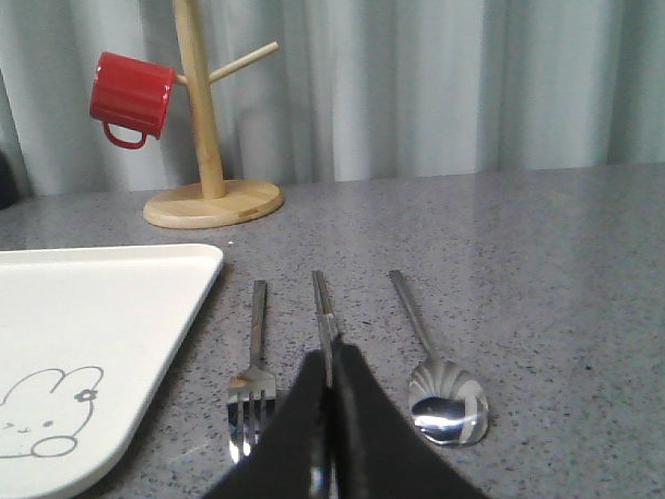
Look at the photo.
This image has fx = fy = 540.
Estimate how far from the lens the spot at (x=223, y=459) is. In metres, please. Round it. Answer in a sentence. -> I'd say 0.24 meters.
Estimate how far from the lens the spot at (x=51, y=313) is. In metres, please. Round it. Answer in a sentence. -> I'd say 0.37 meters.
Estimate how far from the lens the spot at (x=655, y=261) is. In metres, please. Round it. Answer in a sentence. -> I'd say 0.40 meters.
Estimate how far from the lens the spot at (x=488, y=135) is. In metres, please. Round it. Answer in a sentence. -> I'd say 0.65 meters.
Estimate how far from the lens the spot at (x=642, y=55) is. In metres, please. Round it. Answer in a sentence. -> I'd say 0.61 meters.
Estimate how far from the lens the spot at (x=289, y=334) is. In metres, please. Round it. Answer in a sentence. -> I'd say 0.33 meters.
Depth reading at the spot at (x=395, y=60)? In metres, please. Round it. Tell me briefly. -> 0.62 meters, roughly.
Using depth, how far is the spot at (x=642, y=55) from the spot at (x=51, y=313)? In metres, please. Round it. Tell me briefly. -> Roughly 0.65 meters in a straight line.
